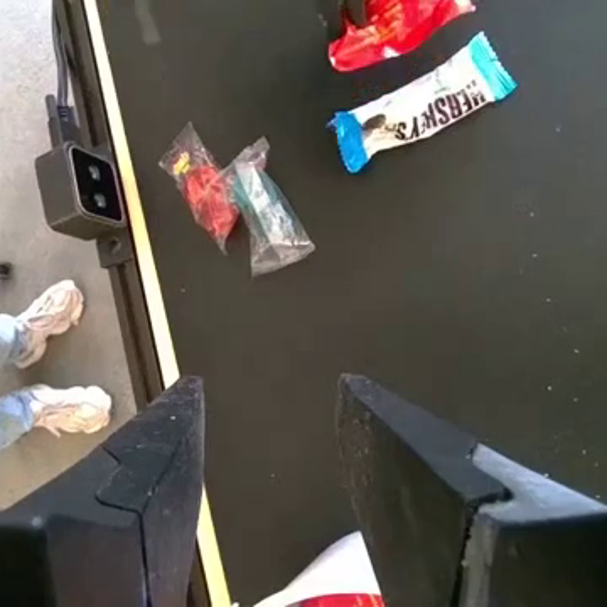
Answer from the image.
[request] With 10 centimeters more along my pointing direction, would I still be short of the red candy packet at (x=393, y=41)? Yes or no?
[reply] yes
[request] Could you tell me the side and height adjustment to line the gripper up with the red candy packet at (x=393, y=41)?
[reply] That's 7.3 centimeters to the right and 8.4 centimeters up.
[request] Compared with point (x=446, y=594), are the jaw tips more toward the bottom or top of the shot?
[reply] The jaw tips are closer to the top edge than point (x=446, y=594).
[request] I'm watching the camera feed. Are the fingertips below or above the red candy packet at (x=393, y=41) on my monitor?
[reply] In the 2D image, the fingertips are below the red candy packet at (x=393, y=41).
